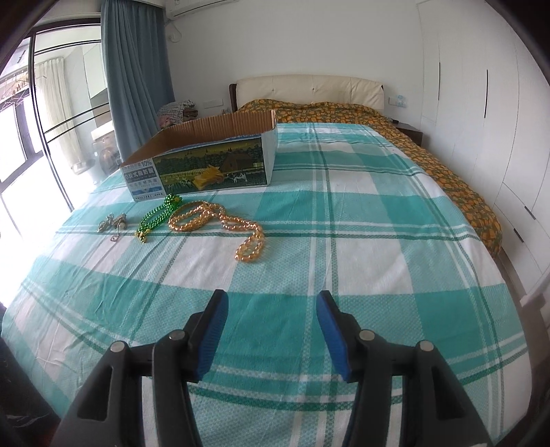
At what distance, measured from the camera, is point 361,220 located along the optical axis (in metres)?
0.246

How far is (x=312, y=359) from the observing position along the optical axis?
0.444 ft

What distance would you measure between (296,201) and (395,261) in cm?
15.4

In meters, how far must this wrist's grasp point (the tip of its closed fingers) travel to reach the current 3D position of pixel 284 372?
0.061

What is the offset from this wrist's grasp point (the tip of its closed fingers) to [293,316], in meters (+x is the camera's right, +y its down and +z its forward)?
(0.017, 0.028, 0.036)

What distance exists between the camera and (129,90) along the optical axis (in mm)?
1191

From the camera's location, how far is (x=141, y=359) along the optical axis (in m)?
0.063

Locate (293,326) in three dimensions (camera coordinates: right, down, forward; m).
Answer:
(0.018, 0.071, 0.159)

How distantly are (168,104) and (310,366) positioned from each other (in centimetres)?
291.9

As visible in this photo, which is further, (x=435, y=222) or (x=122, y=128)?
(x=122, y=128)

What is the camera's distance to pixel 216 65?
1.813m

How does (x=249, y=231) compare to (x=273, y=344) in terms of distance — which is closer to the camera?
(x=273, y=344)

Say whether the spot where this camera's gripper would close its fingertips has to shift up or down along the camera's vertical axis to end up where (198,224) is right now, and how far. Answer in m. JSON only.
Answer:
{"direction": "up", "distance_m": 0.054}

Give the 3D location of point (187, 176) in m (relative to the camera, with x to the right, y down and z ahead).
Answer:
(-0.137, -0.102, 0.320)

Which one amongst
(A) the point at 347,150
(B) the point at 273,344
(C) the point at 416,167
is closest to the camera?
(B) the point at 273,344

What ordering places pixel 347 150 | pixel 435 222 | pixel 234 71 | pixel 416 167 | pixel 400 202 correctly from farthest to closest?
pixel 234 71 > pixel 347 150 > pixel 416 167 > pixel 400 202 > pixel 435 222

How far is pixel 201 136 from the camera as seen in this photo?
453mm

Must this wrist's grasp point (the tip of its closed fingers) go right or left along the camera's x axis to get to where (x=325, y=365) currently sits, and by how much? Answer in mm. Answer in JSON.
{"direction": "right", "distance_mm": 38}

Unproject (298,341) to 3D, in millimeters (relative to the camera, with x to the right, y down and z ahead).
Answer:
(21, 79, 148)

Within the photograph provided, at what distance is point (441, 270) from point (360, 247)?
0.100 m

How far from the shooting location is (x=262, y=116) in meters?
0.420

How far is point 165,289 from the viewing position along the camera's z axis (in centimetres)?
19.6

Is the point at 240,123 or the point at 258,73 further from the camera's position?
the point at 258,73

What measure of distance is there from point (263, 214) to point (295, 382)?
0.203 meters

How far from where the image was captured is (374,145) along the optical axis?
0.449 meters

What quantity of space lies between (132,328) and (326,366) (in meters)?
0.179

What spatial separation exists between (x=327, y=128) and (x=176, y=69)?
8.382 feet
